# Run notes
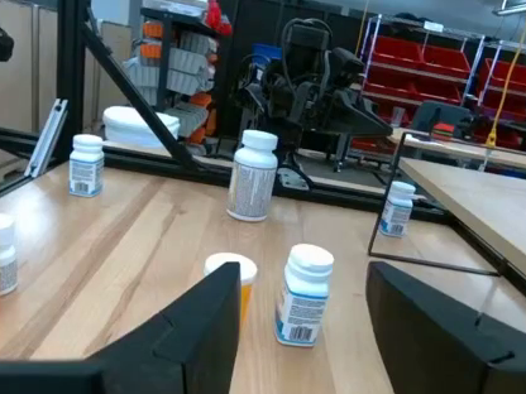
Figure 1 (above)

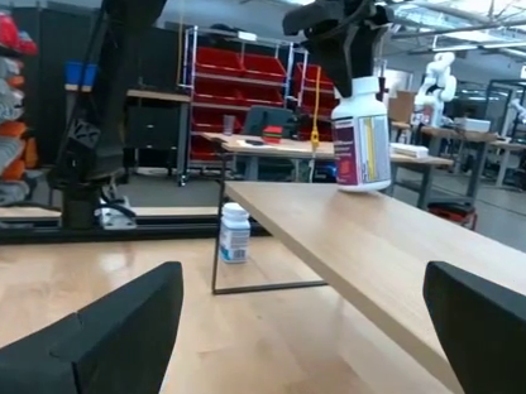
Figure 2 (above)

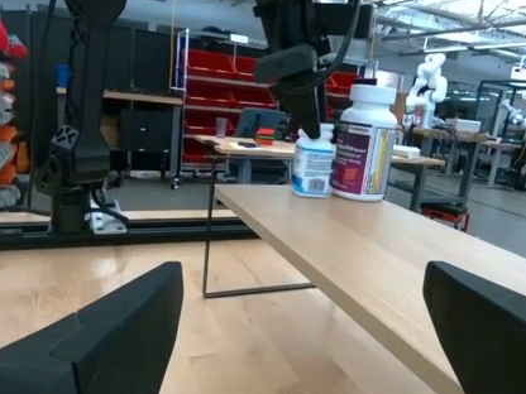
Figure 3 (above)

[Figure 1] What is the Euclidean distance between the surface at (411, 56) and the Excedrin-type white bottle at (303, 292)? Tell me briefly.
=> It comes to 13.0 ft.
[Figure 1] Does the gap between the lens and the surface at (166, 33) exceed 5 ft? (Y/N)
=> Y.
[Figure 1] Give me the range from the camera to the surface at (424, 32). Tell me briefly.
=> Estimated at 12.7 ft.
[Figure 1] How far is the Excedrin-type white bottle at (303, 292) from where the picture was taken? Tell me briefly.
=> That's 1.1 ft.
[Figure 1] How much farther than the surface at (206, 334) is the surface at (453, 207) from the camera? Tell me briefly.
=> Just about 1.0 ft.
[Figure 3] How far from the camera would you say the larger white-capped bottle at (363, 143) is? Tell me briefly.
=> It's about 1.5 ft away.
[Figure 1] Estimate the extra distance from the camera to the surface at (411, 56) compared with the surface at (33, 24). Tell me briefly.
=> 4.1 ft more distance.
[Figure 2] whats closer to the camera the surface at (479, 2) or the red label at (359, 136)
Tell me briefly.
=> The red label at (359, 136) is the nearer one.
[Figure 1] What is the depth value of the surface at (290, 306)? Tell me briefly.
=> It's about 1.1 ft away.
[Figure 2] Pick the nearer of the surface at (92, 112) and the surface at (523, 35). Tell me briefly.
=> The nearer one is the surface at (92, 112).
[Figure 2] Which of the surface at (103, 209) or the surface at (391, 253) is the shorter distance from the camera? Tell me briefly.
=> The surface at (391, 253) is closer to the camera.
